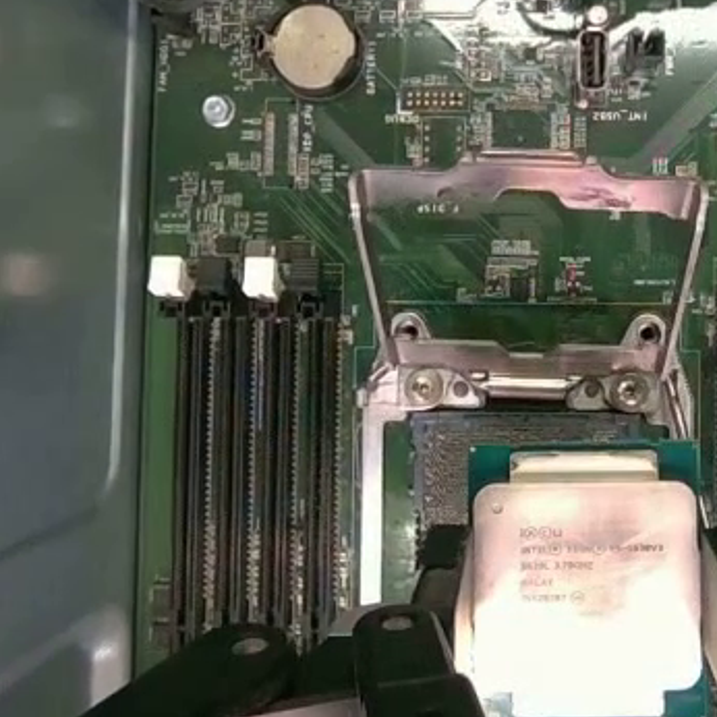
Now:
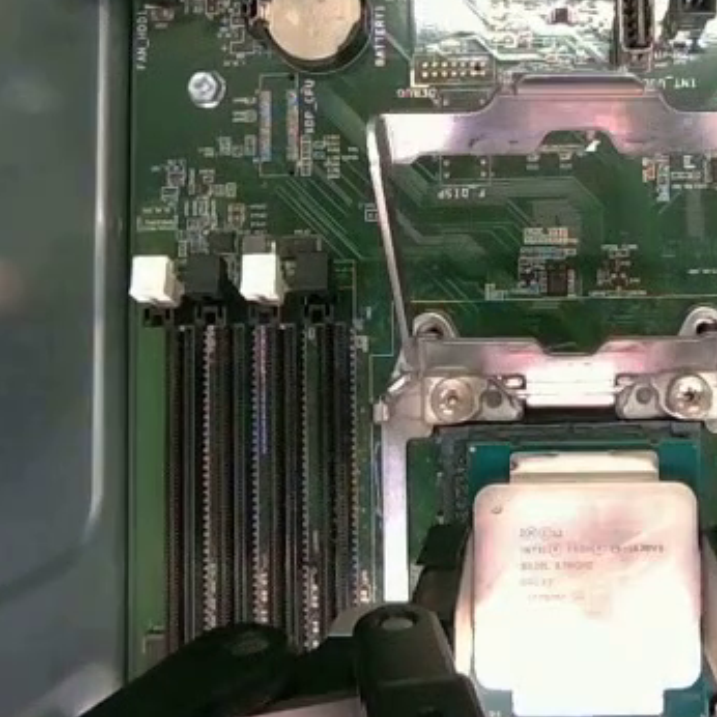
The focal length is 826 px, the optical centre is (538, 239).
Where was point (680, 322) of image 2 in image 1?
[626, 327]
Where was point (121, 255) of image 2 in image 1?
[140, 254]
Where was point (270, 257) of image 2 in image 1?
[269, 260]
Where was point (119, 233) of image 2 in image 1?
[139, 234]
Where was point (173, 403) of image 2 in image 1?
[182, 384]
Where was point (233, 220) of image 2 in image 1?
[238, 226]
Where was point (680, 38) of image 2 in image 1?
[635, 76]
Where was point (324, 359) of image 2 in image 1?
[314, 349]
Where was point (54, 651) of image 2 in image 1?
[76, 592]
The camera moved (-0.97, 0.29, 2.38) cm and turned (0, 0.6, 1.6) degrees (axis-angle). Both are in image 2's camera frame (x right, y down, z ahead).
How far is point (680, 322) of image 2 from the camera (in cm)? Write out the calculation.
Match in image 1: (626, 327)
Lens distortion: small
Without the rotation = (626, 327) rotated by (0, -0.6, -1.6) degrees = (620, 325)
Shift in x = 620 - 680 = -60 px
Pixels from centre = 620 - 538 = 82 px
Depth = (focal length * move right - pixels from centre * move ahead) / shift = (826 * (-0.97) - 82 * 2.38) / (-60) = (-801.22 - 195.16) / (-60) = -996.38 / (-60) = 16.6 cm
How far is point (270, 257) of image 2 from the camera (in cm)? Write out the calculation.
Match in image 1: (269, 260)
Lens distortion: small
Without the rotation = (269, 260) rotated by (0, -0.6, -1.6) degrees = (260, 268)
Shift in y = 268 - 257 = 11 px
Pixels from centre = 268 - 239 = 29 px
Depth = (focal length * move down - pixels from centre * move ahead) / shift = (826 * 0.29 - 29 * 2.38) / 11 = (239.54 - 69.02) / 11 = 170.52 / 11 = 15.5 cm
